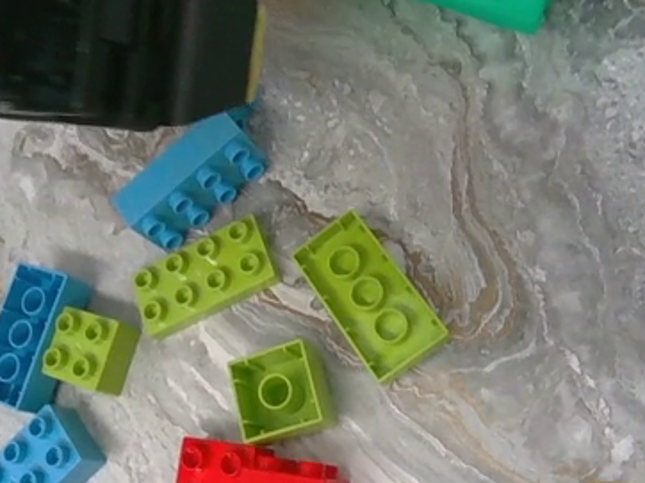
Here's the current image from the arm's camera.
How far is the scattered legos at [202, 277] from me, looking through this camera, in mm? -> Around 303 millimetres.
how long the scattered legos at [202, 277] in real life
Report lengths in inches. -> It's about 2.4 inches long.
